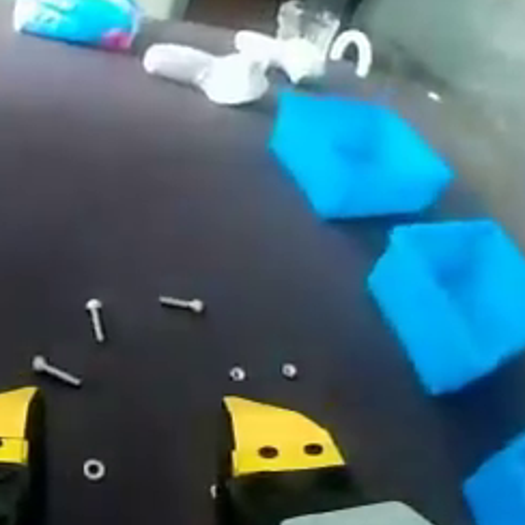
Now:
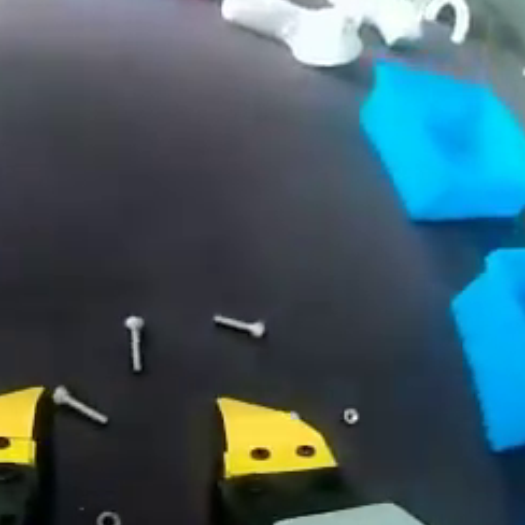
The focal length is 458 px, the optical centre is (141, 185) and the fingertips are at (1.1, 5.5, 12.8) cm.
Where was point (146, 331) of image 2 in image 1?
[104, 311]
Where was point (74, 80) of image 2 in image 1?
[22, 127]
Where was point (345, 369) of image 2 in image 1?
[279, 333]
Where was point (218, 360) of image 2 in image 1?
[168, 332]
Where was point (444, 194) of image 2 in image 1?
[350, 195]
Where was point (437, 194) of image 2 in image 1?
[344, 196]
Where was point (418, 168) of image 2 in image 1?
[324, 177]
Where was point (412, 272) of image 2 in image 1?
[329, 260]
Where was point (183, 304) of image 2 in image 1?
[133, 291]
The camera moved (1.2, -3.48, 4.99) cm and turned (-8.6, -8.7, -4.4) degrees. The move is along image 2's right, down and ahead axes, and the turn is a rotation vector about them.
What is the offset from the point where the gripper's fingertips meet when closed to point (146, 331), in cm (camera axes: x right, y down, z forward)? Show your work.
Same point in image 1: (104, 311)
Lens distortion: small
Corrected for the turn = (104, 311) rotated by (8.6, 8.7, 4.4) degrees = (167, 239)
Disparity in y = 239 - 331 = -92 px
Pixels from centre = 239 - 185 = 54 px
Depth = (focal length * move down - pixels from centre * move ahead) / disparity = (458 * (-3.48) - 54 * 4.99) / (-92) = (-1593.84 - 269.46) / (-92) = -1863.3 / (-92) = 20.3 cm
Right of the camera: about 0.2 cm
Down from the camera: about 6.7 cm
From the fingertips = (right, down, depth) - fingertips = (0.2, 6.7, 20.3) - (1.1, 5.5, 12.8) = (-0.9, 1.2, 7.5) cm
Between the fingers? no
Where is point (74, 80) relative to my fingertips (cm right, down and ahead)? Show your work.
Same point in image 1: (22, 127)
Lens distortion: small
Corrected for the turn = (22, 127) rotated by (8.6, 8.7, 4.4) degrees = (99, 51)
Disparity in y = 51 - 80 = -29 px
Pixels from centre = 51 - 185 = -134 px
Depth = (focal length * move down - pixels from centre * move ahead) / disparity = (458 * (-3.48) - (-134) * 4.99) / (-29) = (-1593.84 - (-668.66)) / (-29) = -925.18 / (-29) = 31.9 cm
Right of the camera: about -4.8 cm
Down from the camera: about -7.5 cm
From the fingertips = (right, down, depth) - fingertips = (-4.8, -7.5, 31.9) - (1.1, 5.5, 12.8) = (-5.9, -13.0, 19.1) cm
Between the fingers? no
